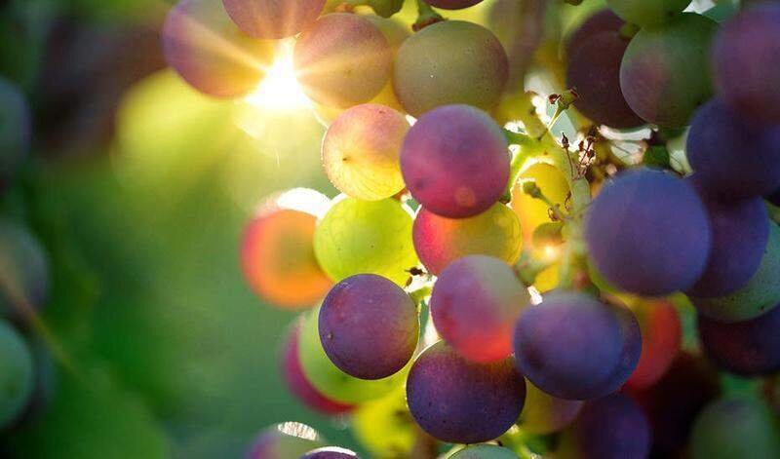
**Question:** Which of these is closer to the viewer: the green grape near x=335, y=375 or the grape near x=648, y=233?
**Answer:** The grape is closer.

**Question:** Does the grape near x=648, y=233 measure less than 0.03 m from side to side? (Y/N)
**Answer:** Y

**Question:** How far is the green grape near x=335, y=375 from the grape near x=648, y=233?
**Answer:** Somewhere around 2.4 in.

